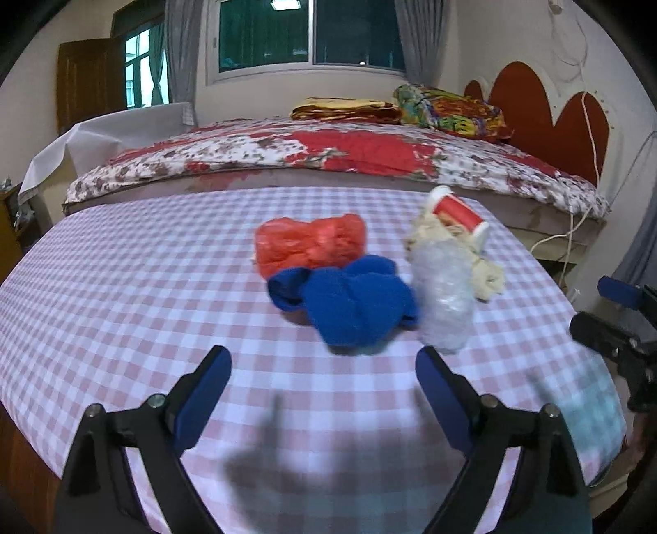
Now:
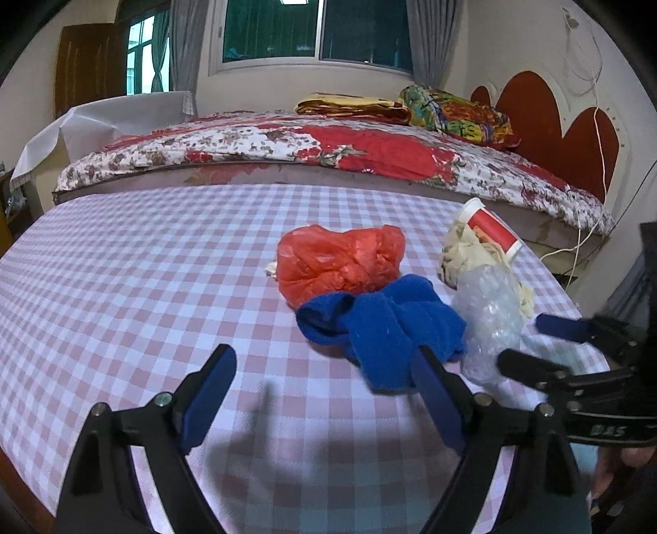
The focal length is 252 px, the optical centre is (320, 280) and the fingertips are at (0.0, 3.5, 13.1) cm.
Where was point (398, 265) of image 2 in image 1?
[362, 248]
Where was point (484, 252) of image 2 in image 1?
[447, 233]
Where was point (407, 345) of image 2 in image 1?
[350, 305]
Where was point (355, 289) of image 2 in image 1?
[318, 268]
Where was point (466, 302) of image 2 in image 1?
[417, 274]
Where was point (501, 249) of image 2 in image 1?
[467, 230]
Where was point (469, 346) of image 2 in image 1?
[420, 312]
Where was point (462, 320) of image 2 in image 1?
[412, 289]
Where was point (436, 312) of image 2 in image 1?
[382, 281]
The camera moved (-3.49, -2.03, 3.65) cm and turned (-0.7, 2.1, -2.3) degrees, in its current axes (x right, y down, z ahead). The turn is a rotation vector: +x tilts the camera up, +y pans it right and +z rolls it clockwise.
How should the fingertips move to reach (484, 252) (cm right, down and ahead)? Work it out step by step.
In image 1: (447, 233)
Lens distortion: too large to triangulate
Depth ≈ 20.8 cm
Right of the camera ≈ 16.0 cm
Down from the camera ≈ -2.7 cm
From the fingertips = (right, down, depth) − fingertips = (16.0, -2.7, 20.8) − (0.0, 3.5, 13.1) = (16.0, -6.2, 7.7) cm
Is that point where the fingertips would close? no
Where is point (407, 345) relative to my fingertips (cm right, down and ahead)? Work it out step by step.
In image 1: (350, 305)
Lens distortion: too large to triangulate
Depth ≈ 13.0 cm
Right of the camera ≈ 4.8 cm
Down from the camera ≈ 3.6 cm
From the fingertips = (right, down, depth) − fingertips = (4.8, 3.6, 13.0) − (0.0, 3.5, 13.1) = (4.8, 0.1, -0.1) cm
Is that point where the fingertips would close? maybe
